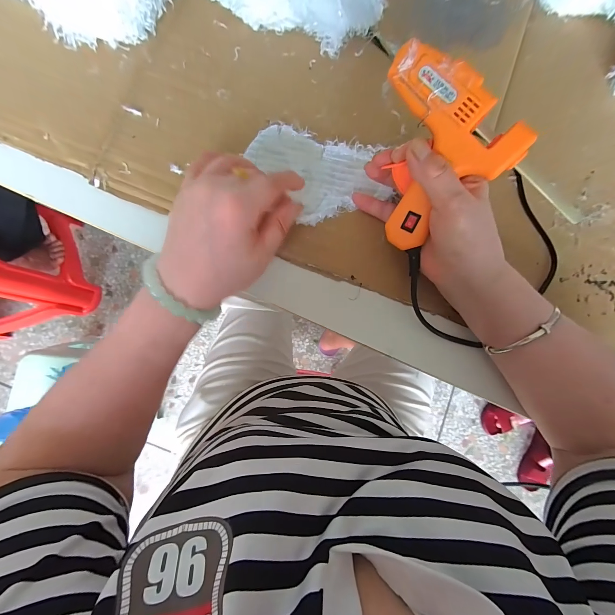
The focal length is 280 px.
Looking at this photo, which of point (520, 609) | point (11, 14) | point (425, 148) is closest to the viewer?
point (520, 609)

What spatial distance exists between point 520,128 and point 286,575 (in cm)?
29.6

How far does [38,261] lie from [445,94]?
108.5cm

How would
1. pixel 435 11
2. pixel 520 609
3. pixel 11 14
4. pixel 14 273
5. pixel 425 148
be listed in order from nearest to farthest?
pixel 520 609
pixel 425 148
pixel 11 14
pixel 435 11
pixel 14 273

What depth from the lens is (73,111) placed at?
10.09 inches

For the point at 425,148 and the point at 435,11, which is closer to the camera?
the point at 425,148

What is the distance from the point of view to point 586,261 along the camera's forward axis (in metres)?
0.290

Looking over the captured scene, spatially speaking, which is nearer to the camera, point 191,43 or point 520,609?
point 520,609

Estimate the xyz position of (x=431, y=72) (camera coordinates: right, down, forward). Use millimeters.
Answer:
(85, -160, 190)

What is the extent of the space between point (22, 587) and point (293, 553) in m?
0.127

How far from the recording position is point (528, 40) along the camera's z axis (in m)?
0.318

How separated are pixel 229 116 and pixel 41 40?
0.183 metres

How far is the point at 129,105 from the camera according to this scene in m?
0.259

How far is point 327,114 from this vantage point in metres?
0.281

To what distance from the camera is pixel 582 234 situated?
0.955 ft

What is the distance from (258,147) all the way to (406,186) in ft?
0.468

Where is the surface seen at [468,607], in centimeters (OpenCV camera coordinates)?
(7.3, 13.6, 12.6)

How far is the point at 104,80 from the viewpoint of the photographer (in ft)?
0.858

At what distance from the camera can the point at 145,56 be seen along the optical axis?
26.7 centimetres

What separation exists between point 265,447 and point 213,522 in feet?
0.182

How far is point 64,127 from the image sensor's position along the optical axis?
0.834ft

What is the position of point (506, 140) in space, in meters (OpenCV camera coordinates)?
(0.133, -0.112, 0.186)

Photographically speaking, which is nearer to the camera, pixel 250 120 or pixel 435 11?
pixel 250 120
